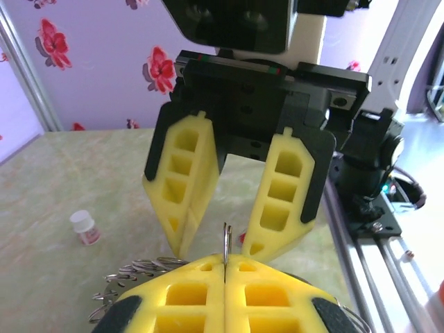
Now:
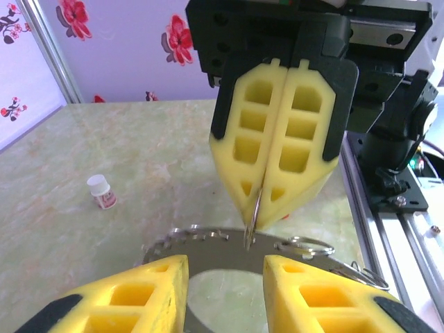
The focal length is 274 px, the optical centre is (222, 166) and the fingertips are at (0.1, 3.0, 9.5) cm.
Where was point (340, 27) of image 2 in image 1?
[321, 100]
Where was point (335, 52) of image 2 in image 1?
[316, 122]
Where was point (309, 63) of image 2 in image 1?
[293, 131]
